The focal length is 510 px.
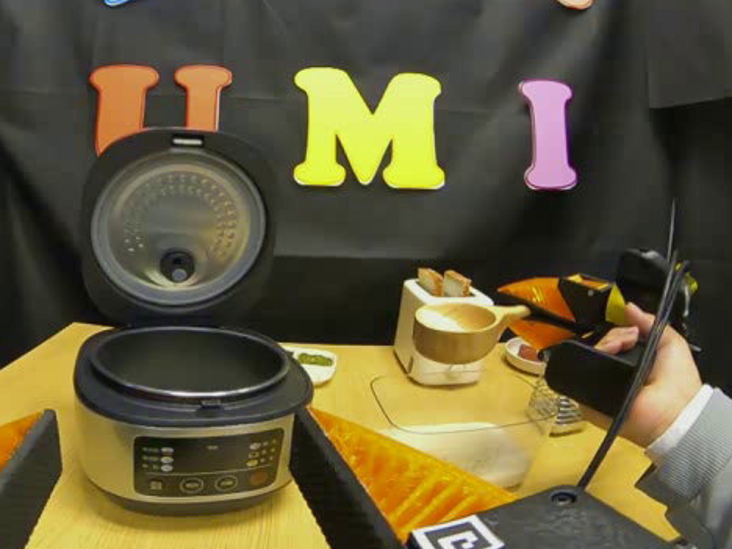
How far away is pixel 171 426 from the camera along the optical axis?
1.133 ft

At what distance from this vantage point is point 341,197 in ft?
3.52

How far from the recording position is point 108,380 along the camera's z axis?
37.0 centimetres

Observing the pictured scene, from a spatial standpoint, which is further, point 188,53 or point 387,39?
point 387,39

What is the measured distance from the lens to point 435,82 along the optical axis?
108.5 centimetres

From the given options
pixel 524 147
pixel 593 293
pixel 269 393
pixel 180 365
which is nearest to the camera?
pixel 593 293

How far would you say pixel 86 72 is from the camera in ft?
2.87

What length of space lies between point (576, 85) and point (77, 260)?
4.318ft

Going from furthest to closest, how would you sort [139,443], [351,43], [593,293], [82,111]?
[351,43], [82,111], [593,293], [139,443]

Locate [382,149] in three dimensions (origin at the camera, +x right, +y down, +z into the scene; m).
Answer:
(0.045, -0.308, 1.079)

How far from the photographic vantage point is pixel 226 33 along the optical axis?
947mm

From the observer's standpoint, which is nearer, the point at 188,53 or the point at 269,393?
the point at 269,393

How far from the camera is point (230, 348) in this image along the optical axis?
0.53m

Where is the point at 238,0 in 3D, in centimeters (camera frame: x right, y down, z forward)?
(-24.7, -69.6, 93.9)

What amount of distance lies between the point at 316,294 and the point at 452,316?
2.145 feet

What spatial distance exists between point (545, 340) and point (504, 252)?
801mm

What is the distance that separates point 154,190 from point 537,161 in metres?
0.95

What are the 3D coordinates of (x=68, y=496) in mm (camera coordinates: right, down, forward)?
(-257, 260, 377)

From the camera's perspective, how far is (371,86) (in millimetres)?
1055

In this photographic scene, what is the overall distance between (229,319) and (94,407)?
0.790 ft

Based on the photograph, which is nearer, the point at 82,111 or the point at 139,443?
the point at 139,443

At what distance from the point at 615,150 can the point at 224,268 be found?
1130mm

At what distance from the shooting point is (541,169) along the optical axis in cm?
115.5
